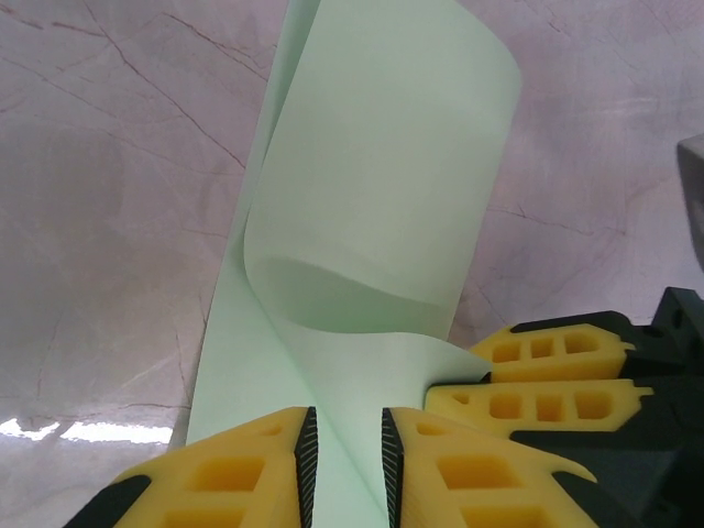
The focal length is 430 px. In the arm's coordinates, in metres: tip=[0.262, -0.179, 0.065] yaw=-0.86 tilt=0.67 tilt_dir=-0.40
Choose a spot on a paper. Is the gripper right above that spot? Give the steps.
Paper: at (392, 94)
Spot straight below the gripper: (256, 358)
Offset right in the image: about 0.051 m
Offset up in the image: about 0.082 m
Image right, in the arm's axes = (cos(yaw), sin(yaw)) = (cos(-0.86), sin(-0.86)) = (0.652, -0.758)
Image up, in the arm's axes = (-sin(yaw), cos(yaw)) = (0.758, 0.652)
Move = offset right * image right + offset up * image up = 0.051 * (0.652, -0.758) + 0.082 * (0.758, 0.652) = (0.095, 0.015) m
New position = tip + move = (0.262, -0.179) + (0.095, 0.015) = (0.357, -0.164) m
Distance to move = sqrt(0.095^2 + 0.015^2) = 0.096 m
Lined up (within 0.02 m)? 0.096 >= 0.02, so no
